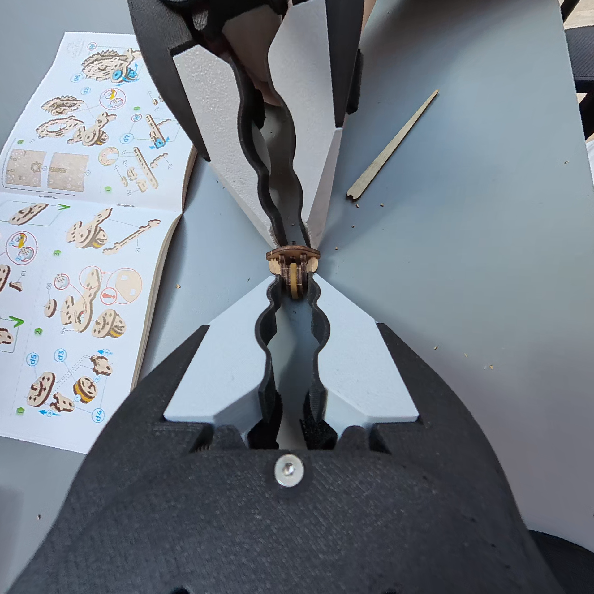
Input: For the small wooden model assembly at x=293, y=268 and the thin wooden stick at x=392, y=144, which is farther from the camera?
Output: The thin wooden stick
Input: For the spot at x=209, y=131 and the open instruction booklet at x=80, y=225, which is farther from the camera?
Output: The open instruction booklet at x=80, y=225
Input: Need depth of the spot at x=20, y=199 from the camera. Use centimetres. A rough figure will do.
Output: About 18 cm
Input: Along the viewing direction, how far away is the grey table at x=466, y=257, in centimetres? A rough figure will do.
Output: About 16 cm
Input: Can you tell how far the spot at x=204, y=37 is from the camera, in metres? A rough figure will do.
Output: About 0.11 m
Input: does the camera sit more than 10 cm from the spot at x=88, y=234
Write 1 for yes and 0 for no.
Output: 1
